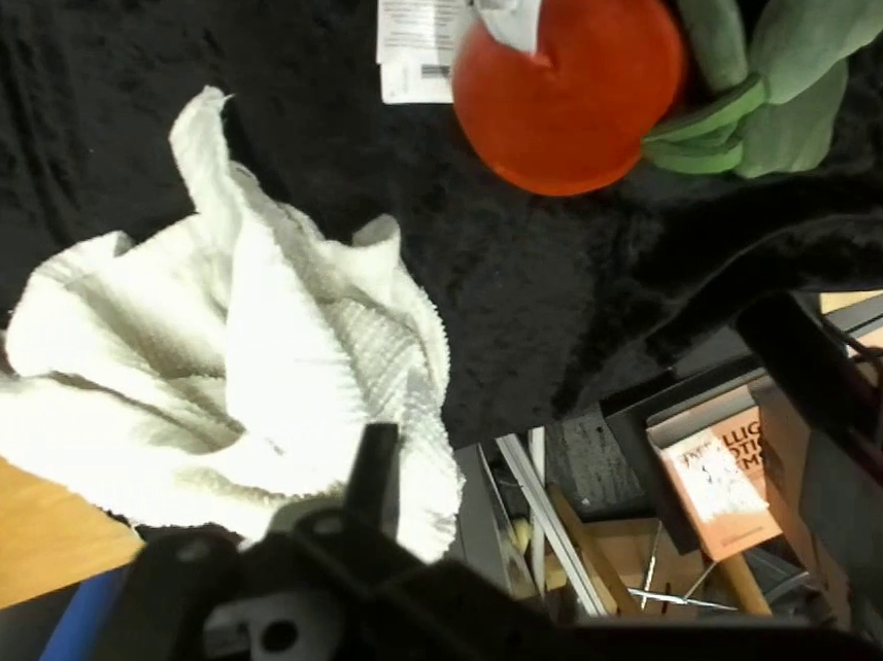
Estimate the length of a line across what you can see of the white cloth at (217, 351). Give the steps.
Actual size ≈ 18.6 cm
Edges: (74, 247), (454, 524)
Apparent size = √((454 - 74)² + (524 - 247)²) = 470 px
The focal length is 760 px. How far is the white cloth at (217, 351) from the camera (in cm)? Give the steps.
Depth = focal length × actual size / apparent size = 760 × 18.6 / 470 = 30.1 cm
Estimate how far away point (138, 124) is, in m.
0.280
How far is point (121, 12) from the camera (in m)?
0.259
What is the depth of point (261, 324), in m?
0.256
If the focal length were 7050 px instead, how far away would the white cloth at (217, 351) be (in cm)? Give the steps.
Depth = focal length × actual size / apparent size = 7050 × 18.6 / 470 = 279.0 cm
